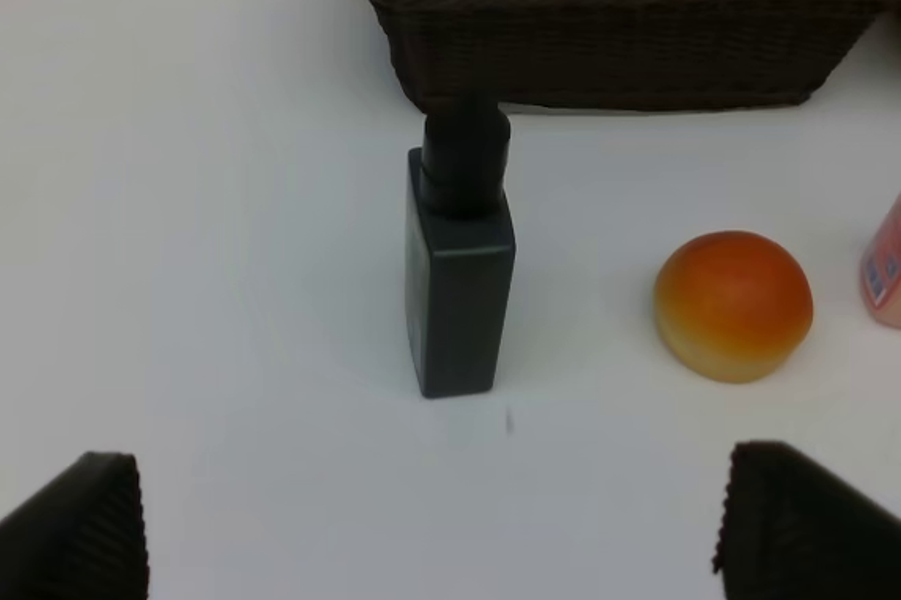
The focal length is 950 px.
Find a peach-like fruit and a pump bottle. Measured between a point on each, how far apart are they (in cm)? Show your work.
Peach-like fruit: pixel (734, 303), depth ≈ 41.0 cm
Pump bottle: pixel (460, 265), depth ≈ 34.2 cm
Gap in the image plane ≈ 12.2 cm
Depth gap = 41.0 - 34.2 = 6.8 cm
Distance = √(gap in the image plane² + depth gap²) = √(12.2² + 6.8²) = 14.0 cm
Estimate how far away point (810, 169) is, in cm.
54.3
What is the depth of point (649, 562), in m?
0.389
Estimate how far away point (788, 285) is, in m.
0.412
